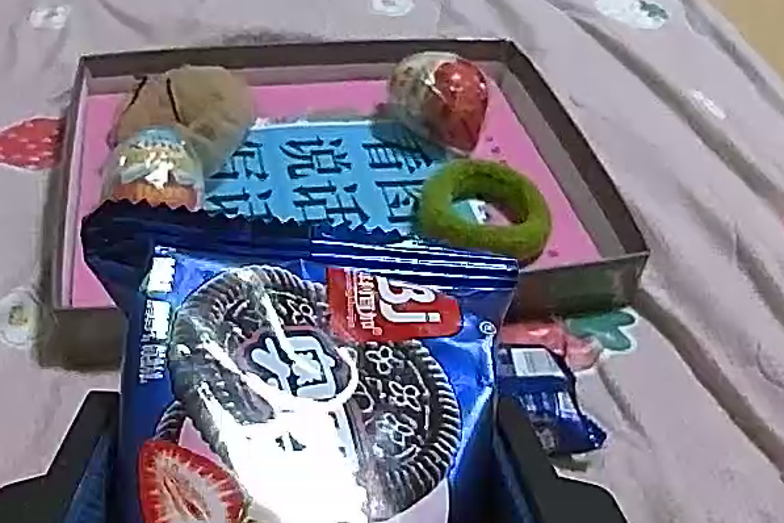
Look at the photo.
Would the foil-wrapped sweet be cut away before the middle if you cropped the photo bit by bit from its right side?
No
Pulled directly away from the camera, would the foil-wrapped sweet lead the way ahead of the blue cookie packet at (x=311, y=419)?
Yes
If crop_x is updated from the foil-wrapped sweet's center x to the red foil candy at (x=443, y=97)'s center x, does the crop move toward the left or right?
Right
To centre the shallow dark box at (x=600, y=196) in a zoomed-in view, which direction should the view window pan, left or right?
Right
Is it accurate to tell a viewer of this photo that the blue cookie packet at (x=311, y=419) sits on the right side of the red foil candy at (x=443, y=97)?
No
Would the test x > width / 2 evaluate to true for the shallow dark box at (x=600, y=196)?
Yes
